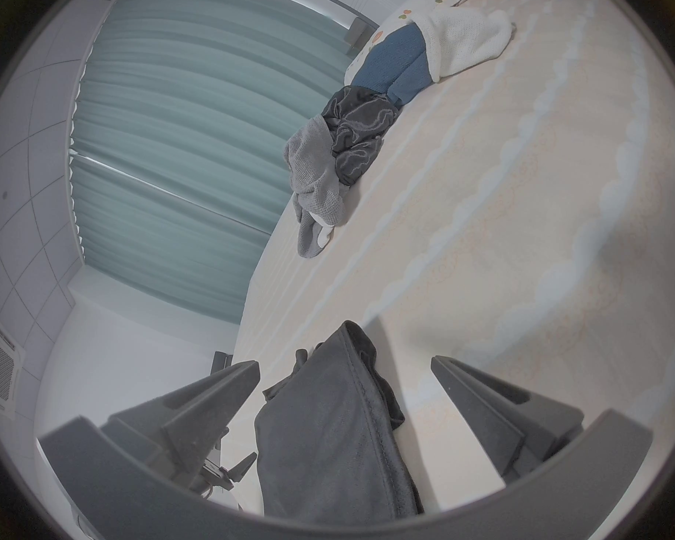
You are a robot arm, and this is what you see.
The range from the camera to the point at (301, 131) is 30.0 cm.
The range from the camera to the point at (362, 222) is 23.9 cm.
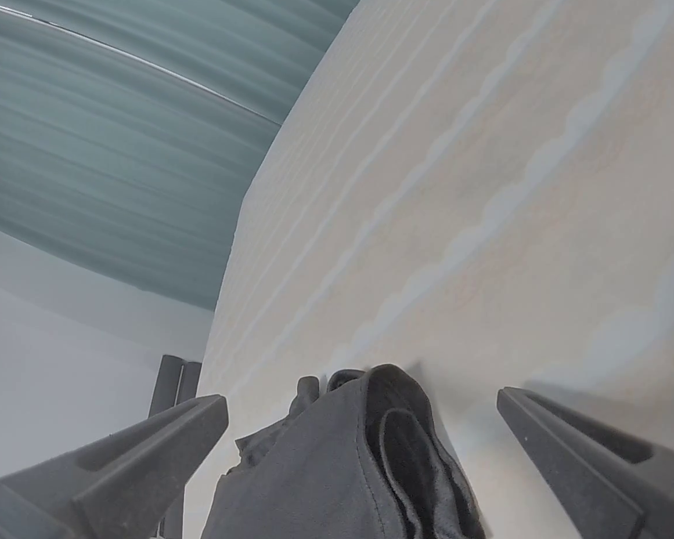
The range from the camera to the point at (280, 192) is 58.4 cm.
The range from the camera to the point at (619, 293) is 7.2 cm.
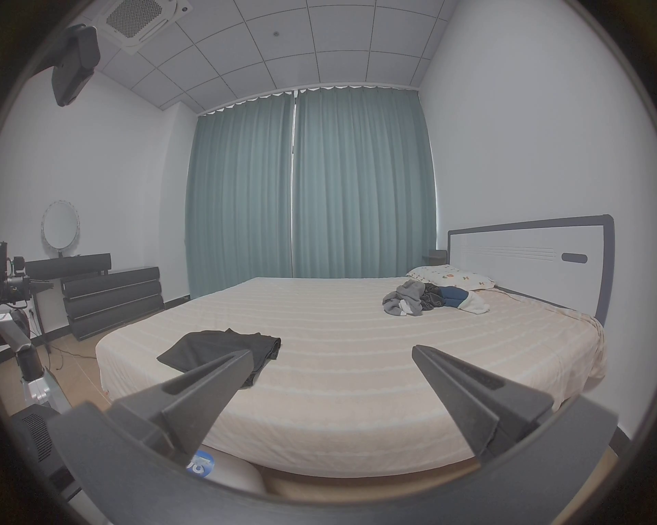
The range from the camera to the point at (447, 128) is 132.8 cm.
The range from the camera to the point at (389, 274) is 196.4 cm.
